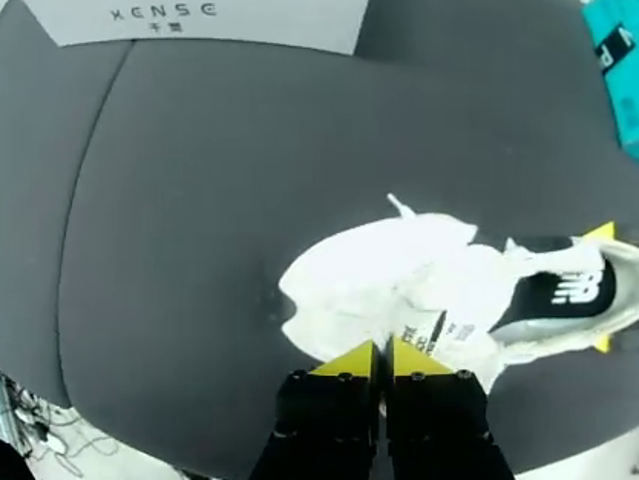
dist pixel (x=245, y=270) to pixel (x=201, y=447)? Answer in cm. 15.6 centimetres
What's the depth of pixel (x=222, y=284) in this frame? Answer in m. 0.231 metres
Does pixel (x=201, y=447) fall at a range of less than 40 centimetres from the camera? Yep
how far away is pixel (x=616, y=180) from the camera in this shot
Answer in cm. 26.1 centimetres
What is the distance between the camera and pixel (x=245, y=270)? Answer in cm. 23.3 centimetres
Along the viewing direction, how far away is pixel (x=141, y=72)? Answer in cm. 24.7 centimetres
